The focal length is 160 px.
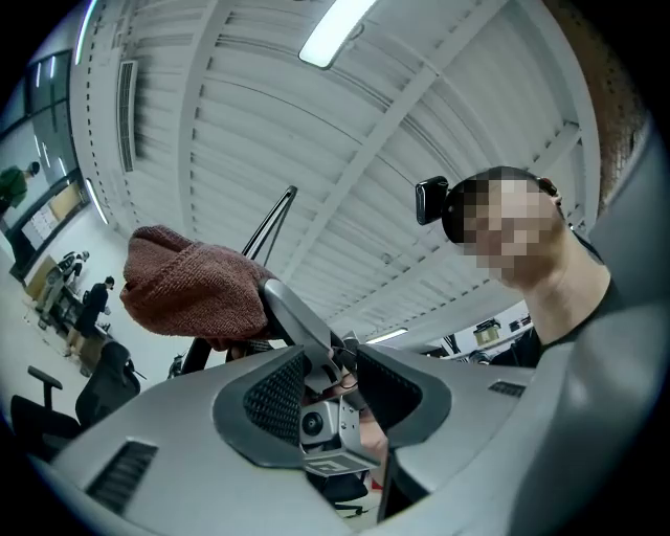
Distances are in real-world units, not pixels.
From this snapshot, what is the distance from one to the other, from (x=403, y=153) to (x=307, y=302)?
9.754ft

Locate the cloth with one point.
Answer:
[194, 284]

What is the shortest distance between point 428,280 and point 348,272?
4.383 feet

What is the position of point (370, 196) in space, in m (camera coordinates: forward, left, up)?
(1.449, -0.375, 0.658)

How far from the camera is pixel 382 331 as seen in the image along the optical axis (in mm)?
4156

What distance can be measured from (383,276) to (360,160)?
1697 mm

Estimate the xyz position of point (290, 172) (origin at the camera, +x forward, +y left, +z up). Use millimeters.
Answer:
(1343, 387, 863)

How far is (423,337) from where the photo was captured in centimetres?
359.5

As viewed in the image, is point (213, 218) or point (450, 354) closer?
point (213, 218)

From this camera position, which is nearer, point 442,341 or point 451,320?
point 451,320

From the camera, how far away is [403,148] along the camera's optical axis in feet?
3.52

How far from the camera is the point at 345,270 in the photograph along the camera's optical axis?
7.657 ft

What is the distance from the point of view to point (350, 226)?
1.74 m

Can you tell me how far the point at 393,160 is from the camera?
3.830 feet

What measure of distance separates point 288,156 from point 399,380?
1606mm

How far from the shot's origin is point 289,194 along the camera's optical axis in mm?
299

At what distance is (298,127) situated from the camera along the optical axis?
40.96 inches

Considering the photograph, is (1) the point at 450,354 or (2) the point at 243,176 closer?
(2) the point at 243,176
